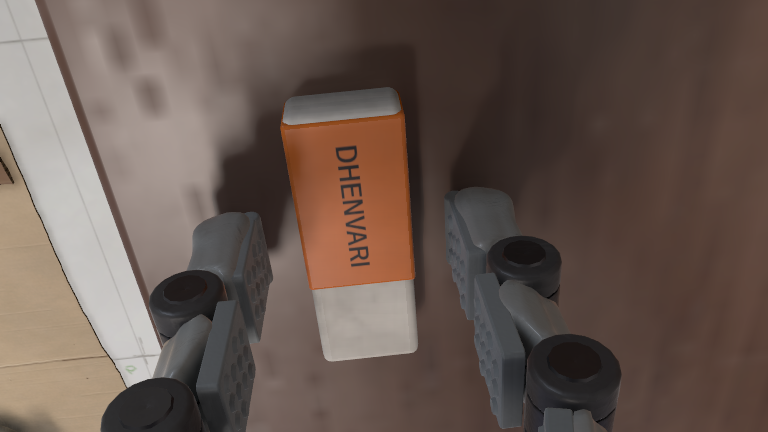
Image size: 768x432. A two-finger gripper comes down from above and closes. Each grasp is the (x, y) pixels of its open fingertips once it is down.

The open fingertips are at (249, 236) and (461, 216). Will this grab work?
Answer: No

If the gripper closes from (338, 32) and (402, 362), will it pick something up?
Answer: Yes

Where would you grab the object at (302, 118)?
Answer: [[345, 40], [364, 360]]

